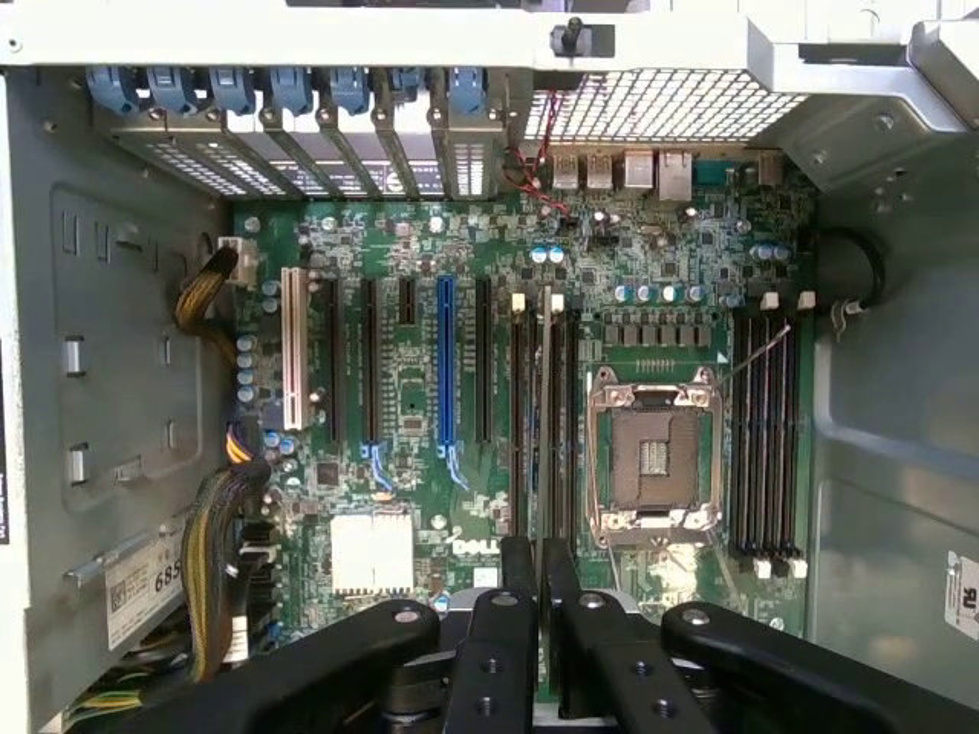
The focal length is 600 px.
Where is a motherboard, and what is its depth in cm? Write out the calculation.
Position in the image: (578, 367)
Edges: (238, 402), (810, 396)
Span in the image = √((810 - 238)² + (402 - 396)²) = 572 px
True span ≈ 32.0 cm
Distance from the camera = focal length · true span / span in the image = 600 · 32.0 / 572 = 33.6 cm
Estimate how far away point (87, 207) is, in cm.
21.5
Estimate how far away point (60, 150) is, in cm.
20.1
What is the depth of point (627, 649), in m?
0.089
